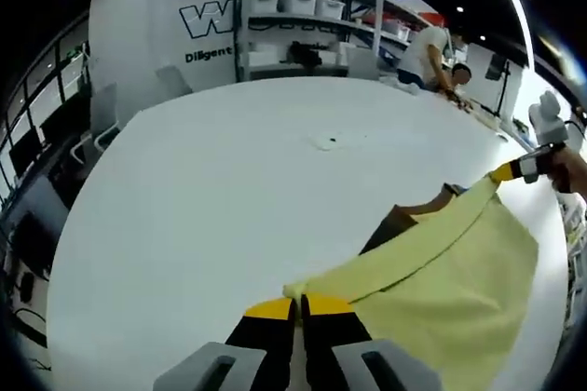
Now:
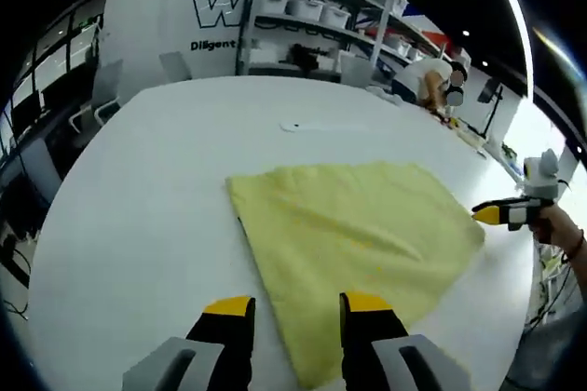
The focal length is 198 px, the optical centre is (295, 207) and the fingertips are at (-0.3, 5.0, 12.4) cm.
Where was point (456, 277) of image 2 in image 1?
[522, 316]
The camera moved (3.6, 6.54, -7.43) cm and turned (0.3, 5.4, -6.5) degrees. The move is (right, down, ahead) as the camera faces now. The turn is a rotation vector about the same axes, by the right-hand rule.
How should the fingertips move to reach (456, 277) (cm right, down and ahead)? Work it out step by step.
In image 1: (522, 316)
Lens distortion: too large to triangulate
Depth ≈ 17.2 cm
Right of the camera ≈ 19.9 cm
Down from the camera ≈ 8.7 cm
Offset = (right, down, depth) - fingertips = (19.9, 8.7, 17.2) - (-0.3, 5.0, 12.4) = (20.2, 3.7, 4.8) cm
Would closing now pinch that exact spot? no
